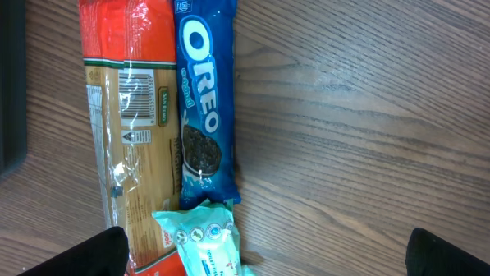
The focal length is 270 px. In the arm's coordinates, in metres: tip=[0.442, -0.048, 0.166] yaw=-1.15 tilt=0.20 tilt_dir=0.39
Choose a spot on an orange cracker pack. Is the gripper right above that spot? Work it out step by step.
Orange cracker pack: at (126, 25)
Where the gripper would land: (262, 138)
Offset right in the image ≈ -0.099 m
Offset up in the image ≈ 0.092 m
Image right, in the arm's axes = (cos(yaw), sin(yaw)) = (cos(-1.15), sin(-1.15)) = (0.408, -0.913)
Image up, in the arm's axes = (-sin(yaw), cos(yaw)) = (0.913, 0.408)
Move = offset right × image right + offset up × image up = -0.099 × (0.408, -0.913) + 0.092 × (0.913, 0.408) = (0.044, 0.128) m
New position = tip + move = (0.442, -0.048) + (0.044, 0.128) = (0.486, 0.080) m
Distance to move = √(0.044² + 0.128²) = 0.135 m
Lined up (within 0.02 m)? 0.135 ≥ 0.02, so no
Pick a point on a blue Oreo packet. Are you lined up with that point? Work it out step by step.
Blue Oreo packet: at (205, 16)
Where the gripper would land: (262, 138)
Offset right in the image ≈ -0.044 m
Offset up in the image ≈ 0.101 m
Image right, in the arm's axes = (cos(yaw), sin(yaw)) = (cos(-1.15), sin(-1.15)) = (0.408, -0.913)
Image up, in the arm's axes = (-sin(yaw), cos(yaw)) = (0.913, 0.408)
Move = offset right × image right + offset up × image up = -0.044 × (0.408, -0.913) + 0.101 × (0.913, 0.408) = (0.074, 0.081) m
New position = tip + move = (0.442, -0.048) + (0.074, 0.081) = (0.516, 0.033) m
Distance to move = √(0.074² + 0.081²) = 0.110 m
Lined up (within 0.02 m)? 0.110 ≥ 0.02, so no
